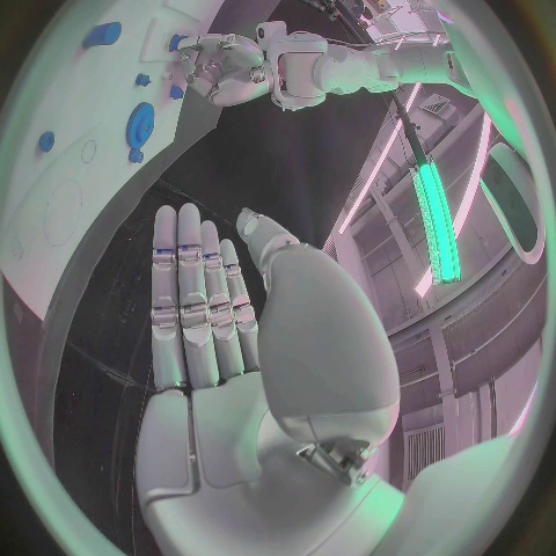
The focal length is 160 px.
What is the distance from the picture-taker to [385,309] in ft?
7.226

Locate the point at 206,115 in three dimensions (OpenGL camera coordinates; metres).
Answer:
(-0.236, 0.464, -0.413)

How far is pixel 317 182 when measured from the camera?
1.152 metres

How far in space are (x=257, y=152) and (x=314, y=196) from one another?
548mm

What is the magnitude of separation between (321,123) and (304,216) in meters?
0.624

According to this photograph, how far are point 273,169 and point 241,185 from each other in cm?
25.1

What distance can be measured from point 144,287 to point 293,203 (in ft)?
3.703

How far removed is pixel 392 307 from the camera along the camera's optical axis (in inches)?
83.21

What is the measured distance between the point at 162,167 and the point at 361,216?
3.287 m

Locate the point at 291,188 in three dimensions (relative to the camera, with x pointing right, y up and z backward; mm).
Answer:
(141, 553, -1130)

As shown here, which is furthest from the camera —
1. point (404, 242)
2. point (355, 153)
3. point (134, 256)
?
point (404, 242)

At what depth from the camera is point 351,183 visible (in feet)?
3.947

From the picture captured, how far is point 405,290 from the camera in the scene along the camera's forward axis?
1.972 metres

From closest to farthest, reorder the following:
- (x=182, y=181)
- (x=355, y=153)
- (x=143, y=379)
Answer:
(x=143, y=379), (x=182, y=181), (x=355, y=153)

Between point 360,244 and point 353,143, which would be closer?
point 353,143

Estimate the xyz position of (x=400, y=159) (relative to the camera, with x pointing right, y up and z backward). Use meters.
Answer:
(2.772, 2.069, -2.357)

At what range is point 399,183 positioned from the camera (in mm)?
2315

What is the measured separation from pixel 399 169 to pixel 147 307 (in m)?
4.335

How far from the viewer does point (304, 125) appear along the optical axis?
0.892m

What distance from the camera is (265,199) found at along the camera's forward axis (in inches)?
44.52

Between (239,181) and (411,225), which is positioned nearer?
(239,181)

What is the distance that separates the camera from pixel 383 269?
2326 millimetres
